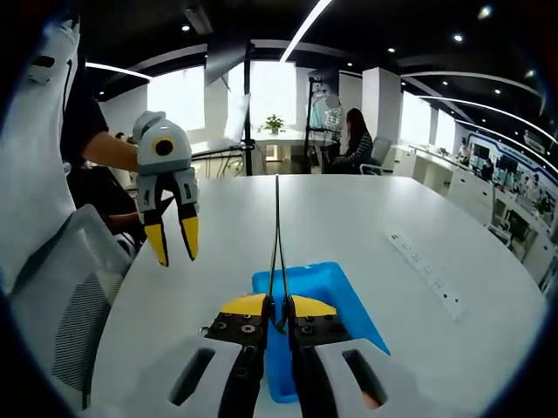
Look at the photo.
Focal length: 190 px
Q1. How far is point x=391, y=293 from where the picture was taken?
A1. 244 millimeters

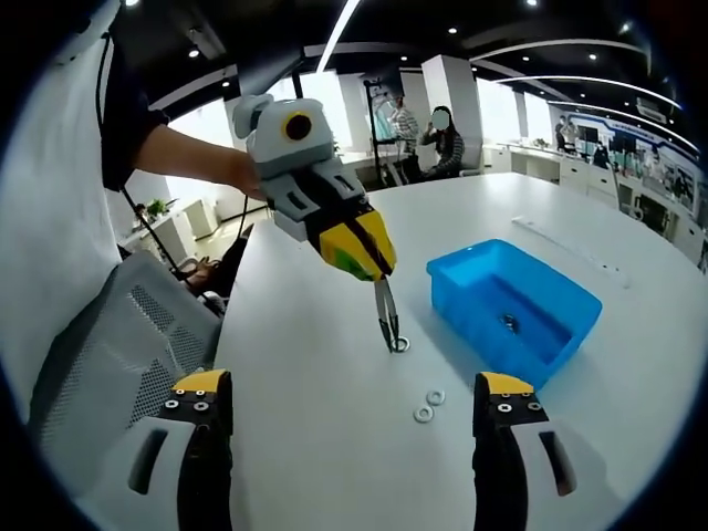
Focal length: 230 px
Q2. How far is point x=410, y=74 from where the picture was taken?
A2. 3239 millimeters

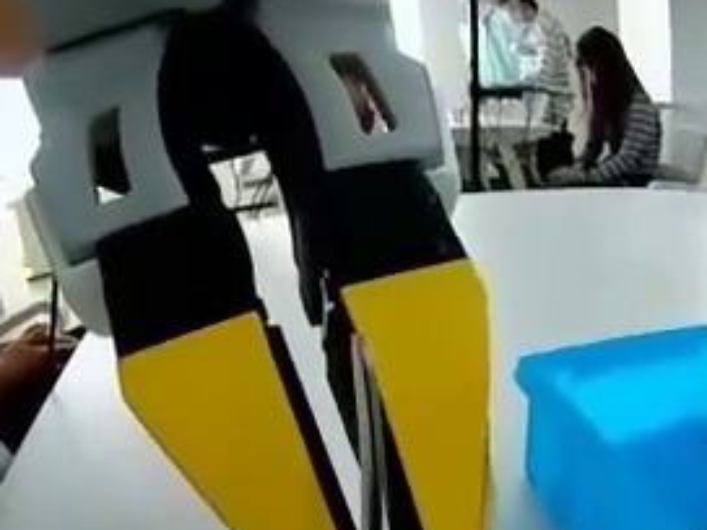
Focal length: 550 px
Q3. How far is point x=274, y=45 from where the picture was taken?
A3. 107 millimeters

